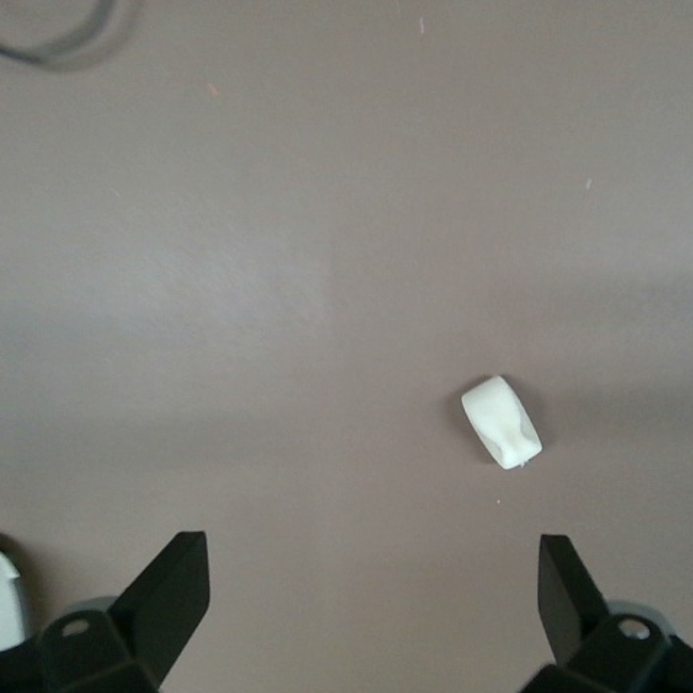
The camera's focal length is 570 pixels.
How wide must the gripper open to fit around the bun? Report lengths in inches. 1.5
What is the longest measurement of the bun? Report lengths in inches. 2.6
What's the depth of the bun in this frame? Report lengths in inches. 15.5
